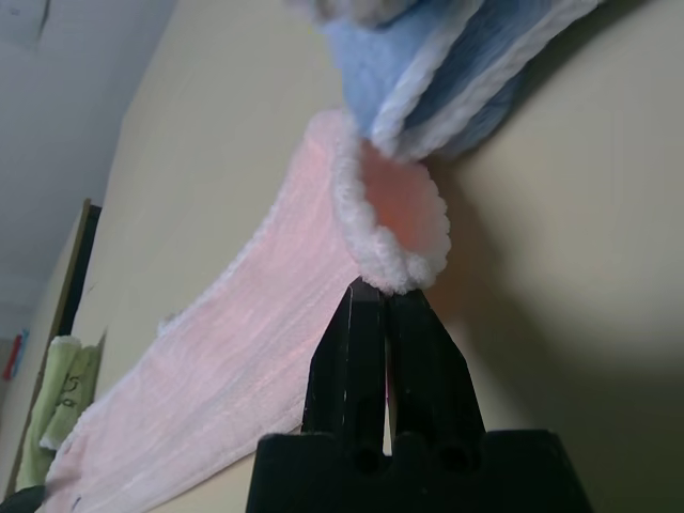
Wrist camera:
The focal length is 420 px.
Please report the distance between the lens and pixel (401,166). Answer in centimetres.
I'd say 14.0 cm.
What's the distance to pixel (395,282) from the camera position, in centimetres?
11.1 cm or so.
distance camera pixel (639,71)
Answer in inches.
Its depth is about 4.4 in.
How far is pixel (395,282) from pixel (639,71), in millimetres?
Looks like 87 mm.
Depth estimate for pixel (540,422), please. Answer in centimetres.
That's 10.6 cm.
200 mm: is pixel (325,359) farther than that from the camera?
no
